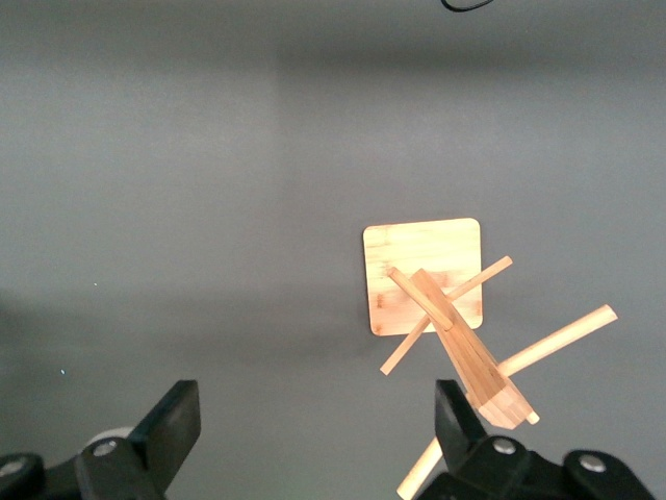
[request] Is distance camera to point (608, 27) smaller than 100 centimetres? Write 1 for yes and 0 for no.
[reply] 1
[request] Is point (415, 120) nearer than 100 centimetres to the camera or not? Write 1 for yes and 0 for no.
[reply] 1
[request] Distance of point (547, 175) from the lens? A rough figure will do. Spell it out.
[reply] fifty-five centimetres
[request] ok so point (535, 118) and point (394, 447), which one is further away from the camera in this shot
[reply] point (394, 447)
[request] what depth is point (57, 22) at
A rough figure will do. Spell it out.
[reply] fifty-four centimetres
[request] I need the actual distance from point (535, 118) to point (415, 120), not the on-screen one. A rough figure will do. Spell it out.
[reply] sixteen centimetres
